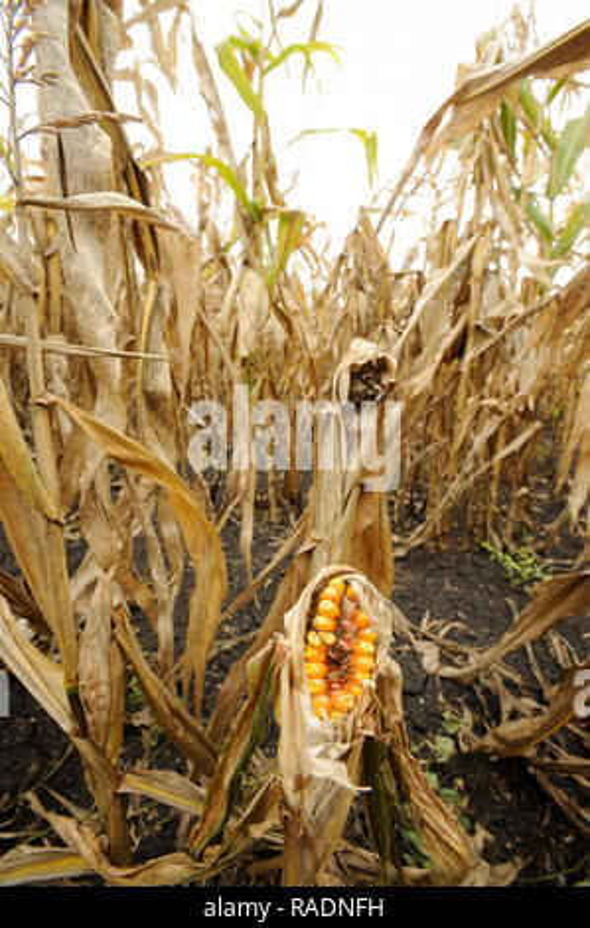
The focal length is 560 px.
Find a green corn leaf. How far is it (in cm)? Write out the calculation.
Pixel: (235, 751)
Opposite edges: (198, 855), (273, 642)
Size in the image = sqrt((273 - 198)^2 + (855 - 642)^2) = 226 px
Actual size ≈ 18.2 cm
Depth = focal length * actual size / size in the image = 560 * 18.2 / 226 = 45.1 cm
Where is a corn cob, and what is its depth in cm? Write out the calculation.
Pixel: (338, 650)
Opposite edges: (334, 719), (342, 579)
Size in the image = sqrt((342 - 334)^2 + (719 - 579)^2) = 140 px
Actual size ≈ 10.3 cm
Depth = focal length * actual size / size in the image = 560 * 10.3 / 140 = 41.2 cm
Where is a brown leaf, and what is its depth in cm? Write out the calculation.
Pixel: (190, 532)
Opposite edges: (56, 397), (198, 705)
Size in the image = sqrt((198 - 56)^2 + (705 - 397)^2) = 339 px
Actual size ≈ 30.5 cm
Depth = focal length * actual size / size in the image = 560 * 30.5 / 339 = 50.4 cm
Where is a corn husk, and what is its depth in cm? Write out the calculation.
Pixel: (352, 759)
Opposite edges: (316, 577), (387, 881)
Size in the image = sqrt((387 - 316)^2 + (881 - 577)^2) = 312 px
Actual size ≈ 22.8 cm
Depth = focal length * actual size / size in the image = 560 * 22.8 / 312 = 40.9 cm
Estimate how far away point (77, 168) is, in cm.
44.4
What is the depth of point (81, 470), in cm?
52.3
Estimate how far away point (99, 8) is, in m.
0.499
